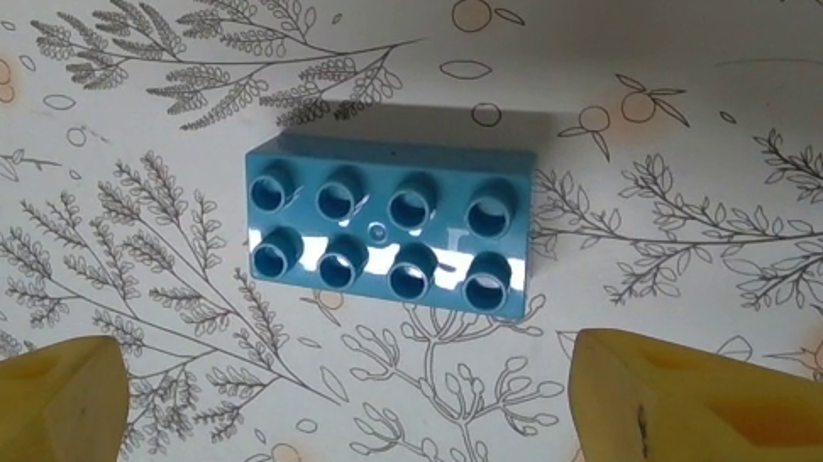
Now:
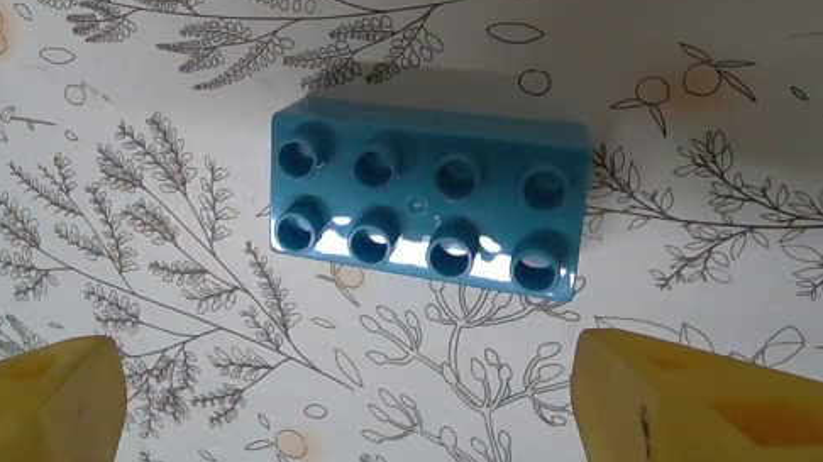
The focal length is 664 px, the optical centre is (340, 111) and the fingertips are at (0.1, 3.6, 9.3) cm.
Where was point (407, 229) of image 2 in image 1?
[369, 255]
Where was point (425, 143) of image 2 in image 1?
[380, 175]
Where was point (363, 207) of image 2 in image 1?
[329, 236]
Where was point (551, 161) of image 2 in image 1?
[493, 189]
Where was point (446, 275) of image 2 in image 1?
[406, 297]
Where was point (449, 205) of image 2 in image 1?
[404, 232]
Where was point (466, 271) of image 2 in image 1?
[423, 293]
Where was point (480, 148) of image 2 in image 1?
[432, 178]
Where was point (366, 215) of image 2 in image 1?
[332, 243]
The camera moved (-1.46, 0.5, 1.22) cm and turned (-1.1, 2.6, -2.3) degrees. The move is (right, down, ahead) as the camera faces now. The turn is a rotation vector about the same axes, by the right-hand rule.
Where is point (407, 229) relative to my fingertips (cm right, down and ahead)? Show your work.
In image 1: (369, 255)
Lens distortion: small
Without the rotation = (369, 255) rotated by (1.1, -2.6, 2.3) degrees = (333, 242)
Shift in x = 333 - 407 = -74 px
Pixels from centre = 333 - 340 = -7 px
Depth = (focal length * move right - pixels from centre * move ahead) / shift = (664 * (-1.46) - (-7) * 1.22) / (-74) = (-969.44 - (-8.54)) / (-74) = -960.9 / (-74) = 13.0 cm
Right of the camera = (x - centre x) * depth / focal length = (407 - 340) * 13.0 / 664 = 1.3 cm
Down from the camera = (y - centre y) * depth / focal length = (229 - 111) * 13.0 / 664 = 2.3 cm
From the fingertips = (right, down, depth) - fingertips = (1.3, 2.3, 13.0) - (0.1, 3.6, 9.3) = (1.2, -1.3, 3.7) cm
Would closing now pinch that exact spot? no
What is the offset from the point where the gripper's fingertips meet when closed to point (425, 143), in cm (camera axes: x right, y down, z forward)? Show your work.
In image 1: (380, 175)
Lens distortion: small
Without the rotation = (380, 175) rotated by (1.1, -2.6, 2.3) degrees = (347, 163)
Shift in x = 347 - 425 = -78 px
Pixels from centre = 347 - 340 = 7 px
Depth = (focal length * move right - pixels from centre * move ahead) / shift = (664 * (-1.46) - 7 * 1.22) / (-78) = (-969.44 - 8.54) / (-78) = -977.98 / (-78) = 12.5 cm
Right of the camera = (x - centre x) * depth / focal length = (425 - 340) * 12.5 / 664 = 1.6 cm
Down from the camera = (y - centre y) * depth / focal length = (143 - 111) * 12.5 / 664 = 0.6 cm
From the fingertips = (right, down, depth) - fingertips = (1.6, 0.6, 12.5) - (0.1, 3.6, 9.3) = (1.5, -3.0, 3.2) cm
Would closing now pinch that exact spot? no
